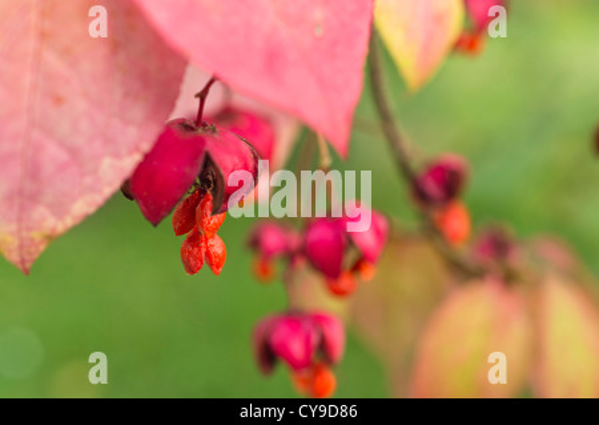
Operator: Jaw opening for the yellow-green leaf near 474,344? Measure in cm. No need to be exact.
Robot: 3 cm
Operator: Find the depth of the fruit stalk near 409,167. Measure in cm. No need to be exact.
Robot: 22 cm
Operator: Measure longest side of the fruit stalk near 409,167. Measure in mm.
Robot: 49 mm
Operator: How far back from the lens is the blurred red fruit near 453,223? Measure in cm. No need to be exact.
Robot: 22 cm
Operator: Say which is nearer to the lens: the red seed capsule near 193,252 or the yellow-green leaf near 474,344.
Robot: The red seed capsule
